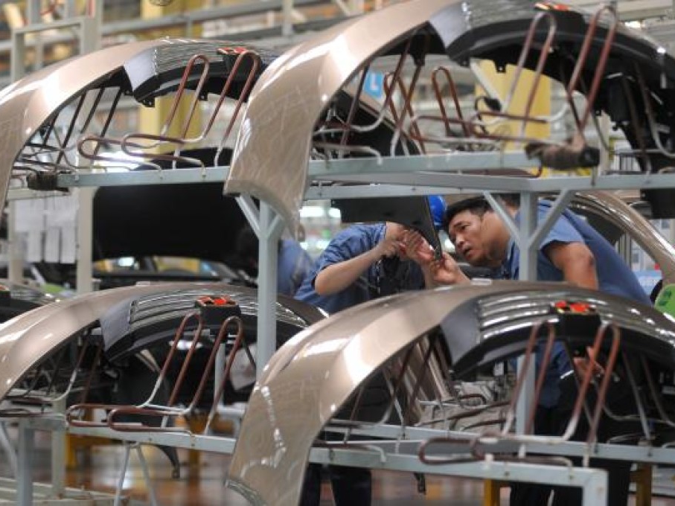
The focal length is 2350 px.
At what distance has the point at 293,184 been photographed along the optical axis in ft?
21.2

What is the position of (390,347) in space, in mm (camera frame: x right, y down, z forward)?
(141, 253, 6286)

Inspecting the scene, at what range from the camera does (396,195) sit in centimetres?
814

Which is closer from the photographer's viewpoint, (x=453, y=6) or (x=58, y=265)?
(x=453, y=6)

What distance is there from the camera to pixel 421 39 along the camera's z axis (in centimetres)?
708

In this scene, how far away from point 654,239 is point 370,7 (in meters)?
13.2

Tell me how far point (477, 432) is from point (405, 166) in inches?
57.3

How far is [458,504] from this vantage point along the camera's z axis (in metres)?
14.1

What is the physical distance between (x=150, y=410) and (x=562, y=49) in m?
2.20

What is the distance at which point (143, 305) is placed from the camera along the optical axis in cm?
829

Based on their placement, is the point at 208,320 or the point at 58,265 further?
the point at 58,265

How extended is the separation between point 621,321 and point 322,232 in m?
26.0

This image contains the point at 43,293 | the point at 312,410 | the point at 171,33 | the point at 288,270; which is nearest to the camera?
the point at 312,410

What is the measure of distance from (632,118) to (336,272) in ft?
8.51

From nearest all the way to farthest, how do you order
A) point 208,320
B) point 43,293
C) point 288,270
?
point 208,320 → point 43,293 → point 288,270

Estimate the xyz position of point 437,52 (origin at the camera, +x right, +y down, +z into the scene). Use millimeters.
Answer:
(307, -613, 7190)

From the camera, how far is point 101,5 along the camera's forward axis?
1338cm

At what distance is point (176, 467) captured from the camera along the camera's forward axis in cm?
1111

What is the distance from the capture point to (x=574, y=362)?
22.0ft

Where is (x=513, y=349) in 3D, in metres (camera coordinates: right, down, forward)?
(0.47, 0.26, 6.26)

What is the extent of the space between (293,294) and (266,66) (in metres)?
5.17

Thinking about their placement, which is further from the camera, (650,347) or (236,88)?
(236,88)

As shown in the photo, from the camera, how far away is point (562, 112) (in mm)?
6219
